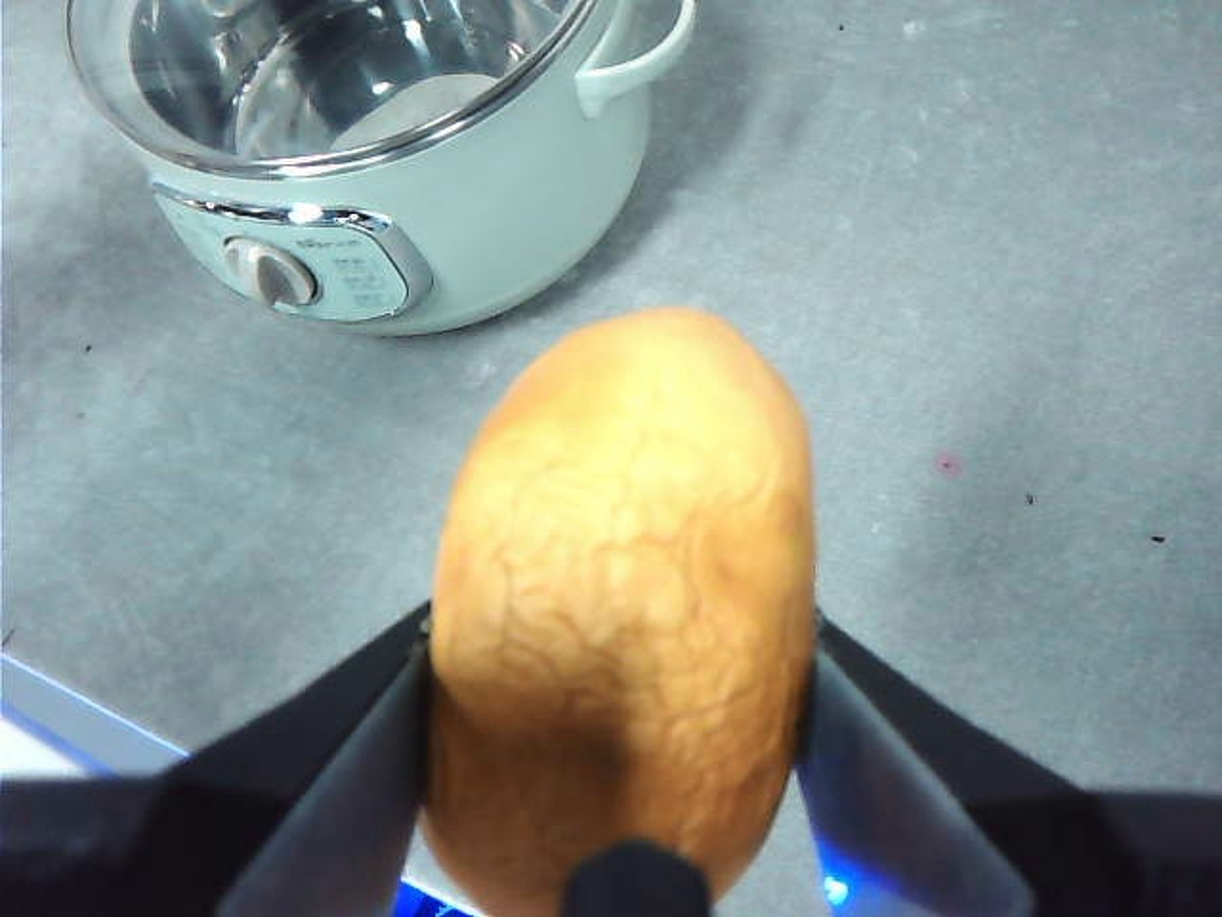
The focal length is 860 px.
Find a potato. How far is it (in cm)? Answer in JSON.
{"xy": [621, 614], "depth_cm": 9.2}
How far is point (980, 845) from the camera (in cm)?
7.5
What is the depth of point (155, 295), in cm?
48.1
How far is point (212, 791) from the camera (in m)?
0.069
